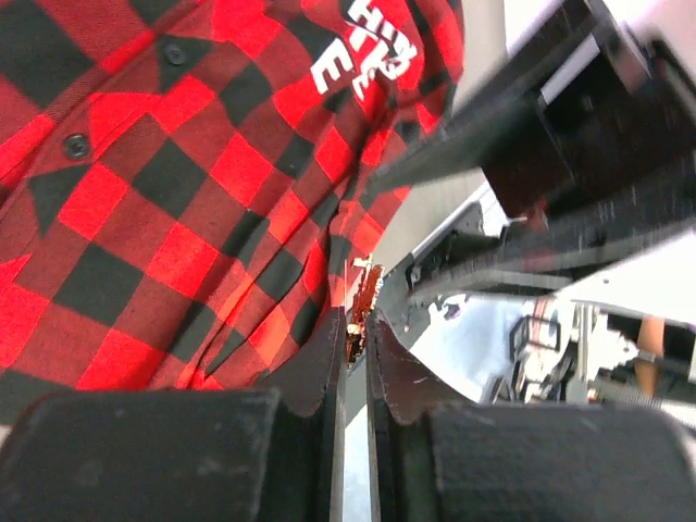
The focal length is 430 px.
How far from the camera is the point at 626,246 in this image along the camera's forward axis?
0.16 m

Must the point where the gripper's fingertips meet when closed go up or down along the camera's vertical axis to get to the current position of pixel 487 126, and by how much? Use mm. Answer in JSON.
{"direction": "up", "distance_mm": 83}

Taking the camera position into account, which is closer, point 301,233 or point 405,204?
point 301,233

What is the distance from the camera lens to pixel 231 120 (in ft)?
0.99

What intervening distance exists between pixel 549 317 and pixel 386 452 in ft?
3.22

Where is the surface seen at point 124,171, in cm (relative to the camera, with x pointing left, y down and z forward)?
(13.7, -5.4, 25.2)

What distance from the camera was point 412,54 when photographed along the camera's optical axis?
413 millimetres

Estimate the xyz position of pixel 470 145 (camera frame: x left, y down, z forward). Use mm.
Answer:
(-58, -58, 212)

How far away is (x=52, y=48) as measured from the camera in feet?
0.71

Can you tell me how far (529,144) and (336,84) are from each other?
0.19 m

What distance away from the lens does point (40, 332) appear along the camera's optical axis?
0.754 feet

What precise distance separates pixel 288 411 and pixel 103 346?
0.883 feet

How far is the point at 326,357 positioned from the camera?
0.10 metres

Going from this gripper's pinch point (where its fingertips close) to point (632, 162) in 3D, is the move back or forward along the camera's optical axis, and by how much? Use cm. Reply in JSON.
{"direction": "forward", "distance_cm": 2.2}

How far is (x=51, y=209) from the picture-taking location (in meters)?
0.23

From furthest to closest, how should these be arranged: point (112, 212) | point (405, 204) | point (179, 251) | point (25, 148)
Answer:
1. point (405, 204)
2. point (179, 251)
3. point (112, 212)
4. point (25, 148)

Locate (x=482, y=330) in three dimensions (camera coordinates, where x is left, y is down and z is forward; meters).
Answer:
(-0.218, 0.116, 0.719)

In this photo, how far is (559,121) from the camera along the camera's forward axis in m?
0.20

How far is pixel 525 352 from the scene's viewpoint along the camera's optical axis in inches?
35.00

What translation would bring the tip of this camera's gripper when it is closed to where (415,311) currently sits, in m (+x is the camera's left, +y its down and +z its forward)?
(-0.077, 0.044, 0.386)

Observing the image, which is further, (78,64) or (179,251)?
(179,251)

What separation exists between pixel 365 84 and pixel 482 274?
0.929ft

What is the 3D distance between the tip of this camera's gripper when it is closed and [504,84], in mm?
124

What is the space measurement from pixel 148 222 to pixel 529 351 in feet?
2.75

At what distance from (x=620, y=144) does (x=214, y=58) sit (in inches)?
9.48

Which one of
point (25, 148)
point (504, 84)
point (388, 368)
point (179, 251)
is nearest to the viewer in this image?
point (388, 368)
